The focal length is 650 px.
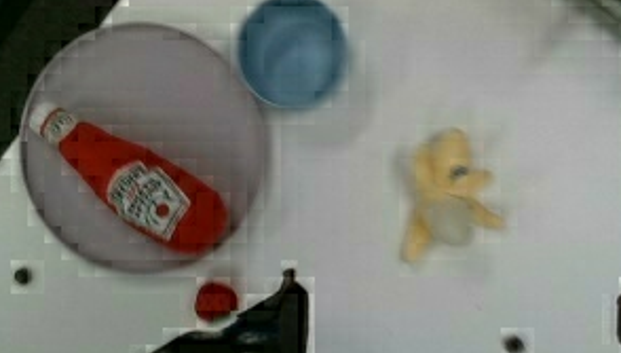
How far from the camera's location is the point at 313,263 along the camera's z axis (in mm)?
530

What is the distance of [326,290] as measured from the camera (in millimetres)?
531

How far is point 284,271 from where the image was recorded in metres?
0.53

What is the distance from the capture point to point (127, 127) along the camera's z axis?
1.797ft

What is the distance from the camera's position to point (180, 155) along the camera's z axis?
547mm

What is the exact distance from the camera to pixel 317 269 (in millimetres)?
530
